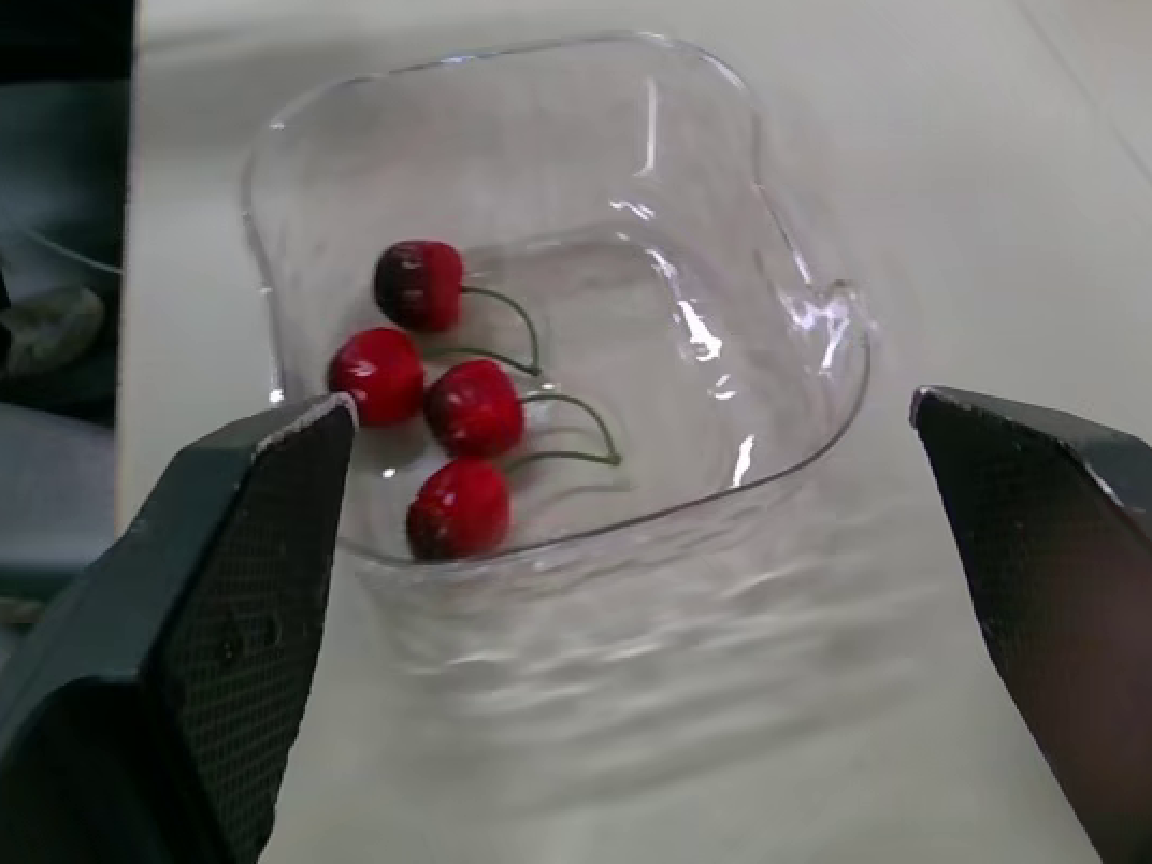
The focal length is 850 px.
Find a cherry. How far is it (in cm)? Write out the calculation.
Position in the image: (377, 368)
Edge pixels: (348, 341), (414, 411)
Apparent size = √((414 − 348)² + (411 − 341)²) = 96 px
Physical size ≈ 3.0 cm
Depth = focal length × physical size ÷ apparent size = 850 × 3.0 ÷ 96 = 26.6 cm
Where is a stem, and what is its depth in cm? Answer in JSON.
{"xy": [467, 289], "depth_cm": 29.5}
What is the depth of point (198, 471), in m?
0.071
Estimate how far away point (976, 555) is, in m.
0.089
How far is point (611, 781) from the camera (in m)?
0.224
